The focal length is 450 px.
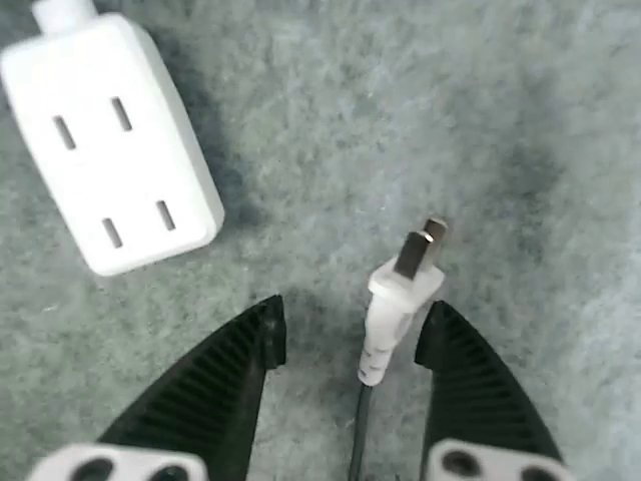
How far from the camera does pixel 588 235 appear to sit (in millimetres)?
146

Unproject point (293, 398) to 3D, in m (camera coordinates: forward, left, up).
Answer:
(0.152, 0.007, -0.054)

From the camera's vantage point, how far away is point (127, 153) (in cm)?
10.1

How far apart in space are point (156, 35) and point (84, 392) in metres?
0.11

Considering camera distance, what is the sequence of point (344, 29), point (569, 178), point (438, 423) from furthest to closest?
point (569, 178) > point (344, 29) > point (438, 423)

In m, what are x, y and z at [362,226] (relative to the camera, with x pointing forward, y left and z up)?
(0.134, -0.014, 0.003)

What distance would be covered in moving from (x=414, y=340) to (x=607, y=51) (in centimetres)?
10.2

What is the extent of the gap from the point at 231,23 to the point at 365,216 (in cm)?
6.2

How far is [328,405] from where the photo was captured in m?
0.15

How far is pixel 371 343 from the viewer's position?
14.4 centimetres

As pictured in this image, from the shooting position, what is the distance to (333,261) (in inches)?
5.37

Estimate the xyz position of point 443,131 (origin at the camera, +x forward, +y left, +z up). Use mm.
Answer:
(128, -36, 29)

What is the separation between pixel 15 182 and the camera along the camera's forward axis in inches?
4.62

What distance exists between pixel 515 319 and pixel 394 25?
0.332 ft

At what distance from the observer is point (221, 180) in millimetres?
125

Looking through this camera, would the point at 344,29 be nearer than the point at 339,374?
Yes

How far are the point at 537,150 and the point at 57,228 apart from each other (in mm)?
137

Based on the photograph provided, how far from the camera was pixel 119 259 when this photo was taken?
10.9 centimetres

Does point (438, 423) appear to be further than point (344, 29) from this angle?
No

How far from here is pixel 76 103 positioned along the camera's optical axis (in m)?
0.10

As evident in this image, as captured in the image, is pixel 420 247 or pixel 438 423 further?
pixel 420 247

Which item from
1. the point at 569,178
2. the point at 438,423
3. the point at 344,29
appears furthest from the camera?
the point at 569,178

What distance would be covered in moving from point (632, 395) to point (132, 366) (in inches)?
7.15
